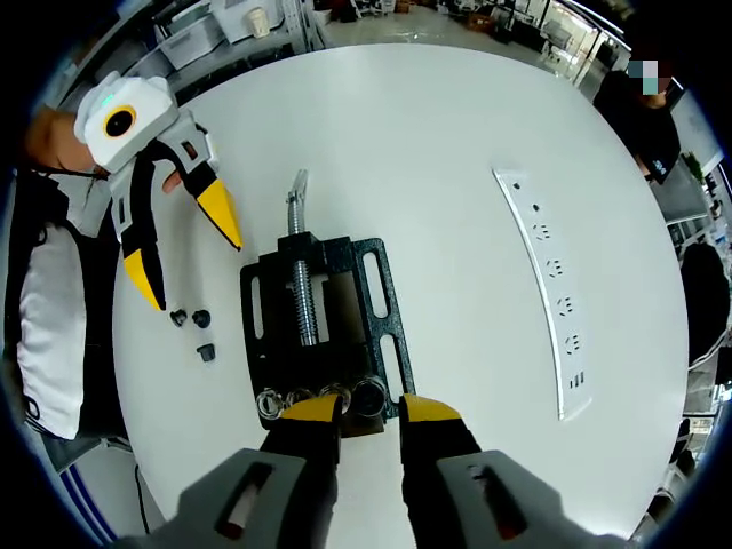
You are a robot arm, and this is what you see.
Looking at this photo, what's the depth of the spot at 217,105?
Roughly 30.5 cm

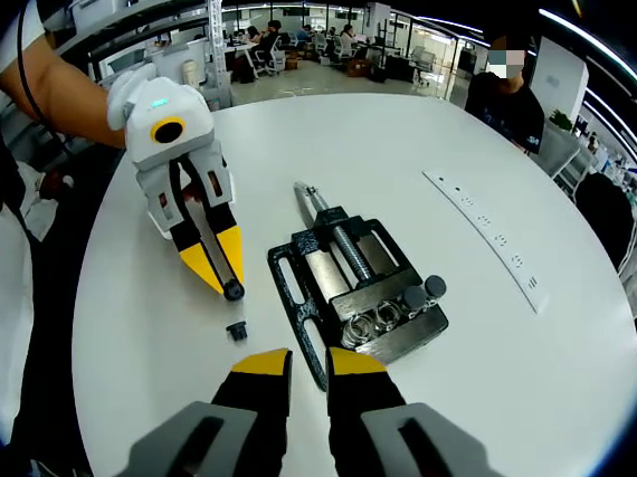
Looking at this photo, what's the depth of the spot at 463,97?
Roughly 348.2 cm

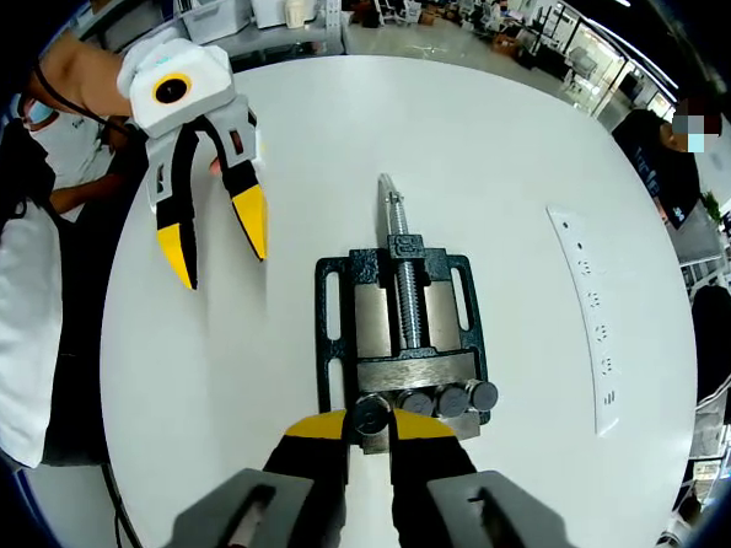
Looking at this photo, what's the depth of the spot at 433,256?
Roughly 20.8 cm

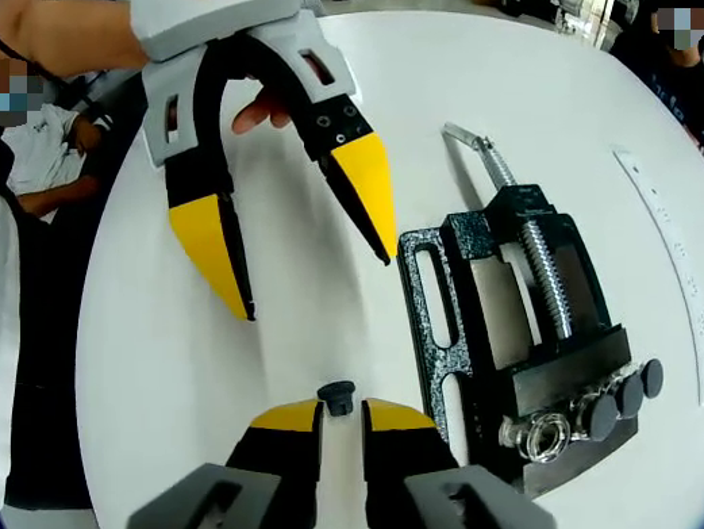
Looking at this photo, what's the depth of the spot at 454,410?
Roughly 12.8 cm

